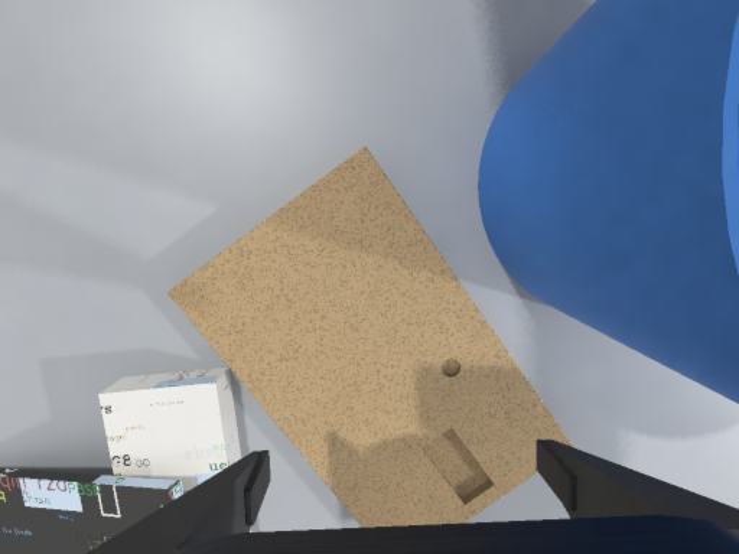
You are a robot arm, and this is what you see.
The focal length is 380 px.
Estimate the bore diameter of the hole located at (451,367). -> 0.4 inches
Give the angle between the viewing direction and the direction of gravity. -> 8 deg
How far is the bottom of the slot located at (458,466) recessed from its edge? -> 0.2 inches
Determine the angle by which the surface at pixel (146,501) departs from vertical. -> 75 deg
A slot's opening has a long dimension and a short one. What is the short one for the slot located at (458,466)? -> 0.7 inches
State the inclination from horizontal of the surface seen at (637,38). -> 87 deg
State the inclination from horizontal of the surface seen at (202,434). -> 0 deg
